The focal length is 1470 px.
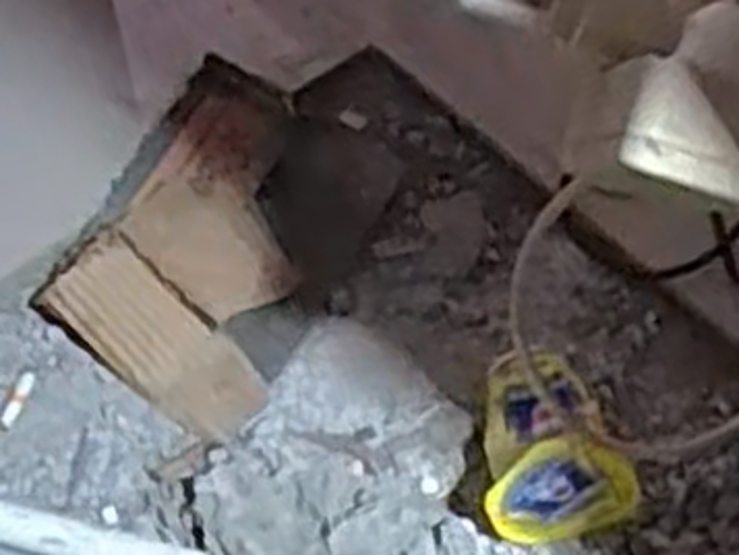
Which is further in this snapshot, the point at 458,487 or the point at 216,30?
the point at 216,30

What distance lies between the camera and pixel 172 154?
0.874m

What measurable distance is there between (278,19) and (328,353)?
0.244m

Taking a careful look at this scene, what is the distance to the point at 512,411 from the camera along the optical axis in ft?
2.498

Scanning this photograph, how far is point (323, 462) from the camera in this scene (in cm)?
78.3

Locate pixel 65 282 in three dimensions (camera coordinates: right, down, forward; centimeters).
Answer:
(-17.3, 0.3, 82.6)

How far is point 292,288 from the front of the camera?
0.867 m

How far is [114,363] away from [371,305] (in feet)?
0.498

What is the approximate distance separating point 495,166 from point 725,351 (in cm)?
17.5

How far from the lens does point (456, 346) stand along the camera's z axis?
2.721 ft

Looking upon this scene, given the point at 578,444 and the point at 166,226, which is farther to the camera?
the point at 166,226

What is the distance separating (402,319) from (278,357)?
7.5cm

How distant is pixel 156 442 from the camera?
803 millimetres

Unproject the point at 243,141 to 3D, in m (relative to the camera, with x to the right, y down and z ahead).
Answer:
(-0.076, -0.082, 0.880)

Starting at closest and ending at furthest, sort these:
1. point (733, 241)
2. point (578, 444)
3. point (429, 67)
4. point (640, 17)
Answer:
1. point (640, 17)
2. point (578, 444)
3. point (733, 241)
4. point (429, 67)

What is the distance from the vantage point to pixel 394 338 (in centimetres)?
84.4

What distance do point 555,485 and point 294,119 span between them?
0.297m

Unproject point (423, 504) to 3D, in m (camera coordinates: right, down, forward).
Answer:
(0.027, 0.116, 0.763)

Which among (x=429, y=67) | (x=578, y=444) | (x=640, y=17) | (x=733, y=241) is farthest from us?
(x=429, y=67)

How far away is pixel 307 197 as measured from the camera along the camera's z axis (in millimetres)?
893

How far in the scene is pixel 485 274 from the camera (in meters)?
0.851

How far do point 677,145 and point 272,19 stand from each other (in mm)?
516

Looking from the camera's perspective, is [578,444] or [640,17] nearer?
[640,17]
